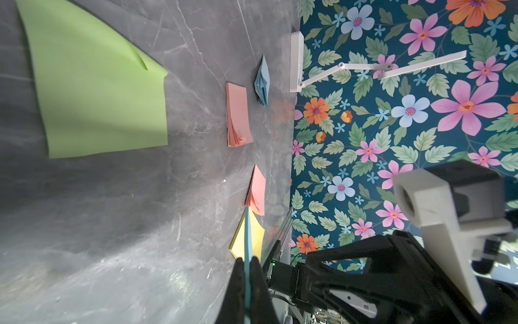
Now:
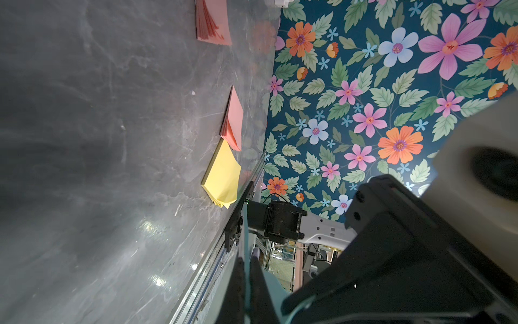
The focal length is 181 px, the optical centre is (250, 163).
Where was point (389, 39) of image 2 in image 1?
[400, 104]
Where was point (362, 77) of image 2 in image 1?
[380, 137]
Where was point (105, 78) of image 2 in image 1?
[174, 191]
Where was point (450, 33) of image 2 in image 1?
[463, 95]
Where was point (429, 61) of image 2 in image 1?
[447, 119]
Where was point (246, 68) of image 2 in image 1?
[267, 146]
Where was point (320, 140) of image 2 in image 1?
[347, 196]
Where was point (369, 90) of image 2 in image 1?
[390, 148]
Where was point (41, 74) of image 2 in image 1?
[148, 200]
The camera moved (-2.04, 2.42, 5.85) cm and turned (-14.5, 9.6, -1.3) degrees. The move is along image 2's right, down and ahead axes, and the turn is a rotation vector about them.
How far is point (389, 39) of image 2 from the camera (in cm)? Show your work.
In image 1: (400, 104)
Lens distortion: small, but non-square pixels can throw off triangulation
Estimated depth ≈ 51.8 cm
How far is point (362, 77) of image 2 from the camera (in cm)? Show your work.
In image 1: (380, 137)
Lens distortion: small, but non-square pixels can throw off triangulation
Estimated depth ≈ 57.1 cm
